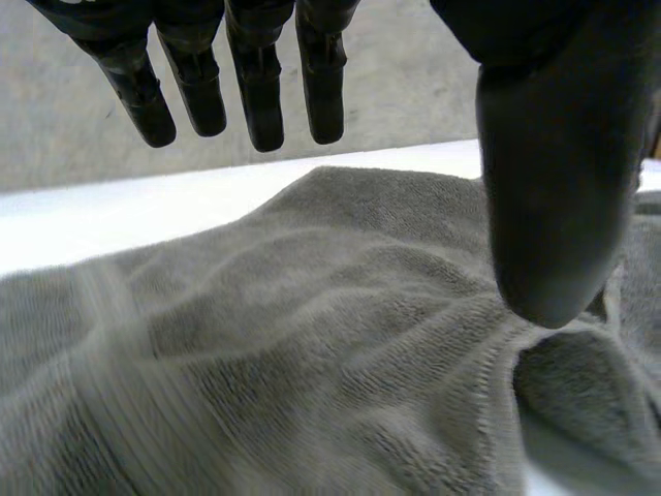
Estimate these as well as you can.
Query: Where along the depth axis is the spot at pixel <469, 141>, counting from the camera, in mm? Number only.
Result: 912
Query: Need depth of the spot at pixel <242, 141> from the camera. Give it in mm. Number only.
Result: 722
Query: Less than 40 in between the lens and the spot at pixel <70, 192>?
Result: yep
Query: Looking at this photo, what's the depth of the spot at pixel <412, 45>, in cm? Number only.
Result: 78.4
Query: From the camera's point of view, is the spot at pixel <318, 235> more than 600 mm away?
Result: nope
